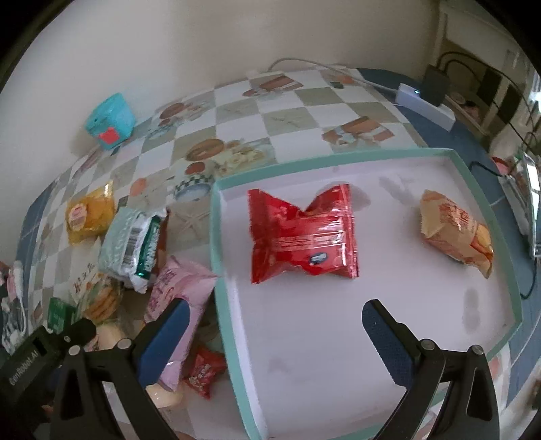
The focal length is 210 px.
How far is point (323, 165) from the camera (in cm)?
18.6
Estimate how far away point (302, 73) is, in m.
0.302
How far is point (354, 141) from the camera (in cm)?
22.4
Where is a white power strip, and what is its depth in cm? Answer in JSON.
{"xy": [426, 105], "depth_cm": 22.7}
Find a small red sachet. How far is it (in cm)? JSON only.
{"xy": [202, 372], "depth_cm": 13.1}
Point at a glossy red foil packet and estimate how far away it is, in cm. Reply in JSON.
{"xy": [302, 233], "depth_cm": 13.8}
